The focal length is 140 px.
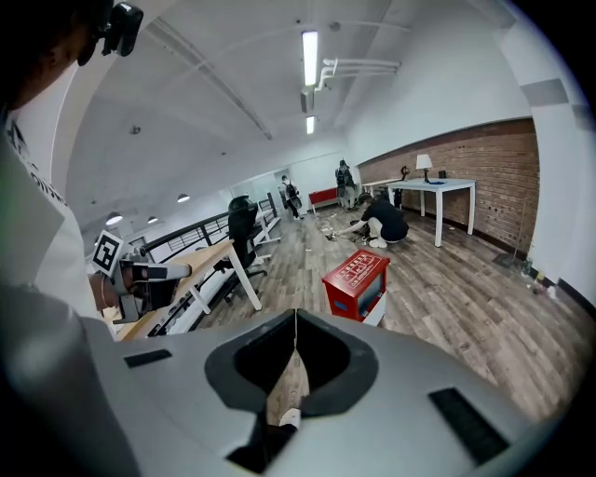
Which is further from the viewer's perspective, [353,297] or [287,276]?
[287,276]

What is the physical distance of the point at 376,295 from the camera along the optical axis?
740mm

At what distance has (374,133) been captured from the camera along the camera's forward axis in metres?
2.86

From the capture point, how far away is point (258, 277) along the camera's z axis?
1971mm

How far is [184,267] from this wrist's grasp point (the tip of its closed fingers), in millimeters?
224

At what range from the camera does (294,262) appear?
6.939 feet

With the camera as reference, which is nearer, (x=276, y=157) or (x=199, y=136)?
(x=199, y=136)

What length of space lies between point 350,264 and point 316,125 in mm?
5608

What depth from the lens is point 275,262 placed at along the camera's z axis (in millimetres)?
2276

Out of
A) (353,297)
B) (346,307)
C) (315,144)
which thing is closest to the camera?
(353,297)

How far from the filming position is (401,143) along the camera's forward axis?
2102mm

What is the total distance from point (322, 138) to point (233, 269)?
5.74m

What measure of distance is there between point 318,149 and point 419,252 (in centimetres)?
532.0

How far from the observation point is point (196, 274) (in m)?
0.68

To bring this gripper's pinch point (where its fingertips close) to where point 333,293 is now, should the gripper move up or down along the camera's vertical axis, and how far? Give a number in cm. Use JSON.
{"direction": "down", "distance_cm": 19.5}

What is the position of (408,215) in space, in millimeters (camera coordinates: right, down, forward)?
(2357, -559, 2488)

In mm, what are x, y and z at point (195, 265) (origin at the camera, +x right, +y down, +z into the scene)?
(-613, 144, 740)

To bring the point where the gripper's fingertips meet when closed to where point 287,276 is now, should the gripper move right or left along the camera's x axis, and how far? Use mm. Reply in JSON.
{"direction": "left", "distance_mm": 113}

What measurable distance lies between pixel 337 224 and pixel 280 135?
4486mm

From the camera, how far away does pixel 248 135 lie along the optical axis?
164.19 inches

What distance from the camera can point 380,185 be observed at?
9.100ft

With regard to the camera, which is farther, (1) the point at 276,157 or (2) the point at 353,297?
(1) the point at 276,157

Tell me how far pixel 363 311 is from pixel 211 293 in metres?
1.83

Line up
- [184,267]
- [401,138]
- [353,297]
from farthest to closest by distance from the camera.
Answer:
1. [401,138]
2. [353,297]
3. [184,267]

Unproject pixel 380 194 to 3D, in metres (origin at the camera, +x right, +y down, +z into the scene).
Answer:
(1.725, -0.986, 2.566)

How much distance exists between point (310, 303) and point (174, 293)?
3.940 feet

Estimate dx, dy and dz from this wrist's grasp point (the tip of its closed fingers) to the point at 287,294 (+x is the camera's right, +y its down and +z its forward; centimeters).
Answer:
(-9.1, 51.3, 135.3)
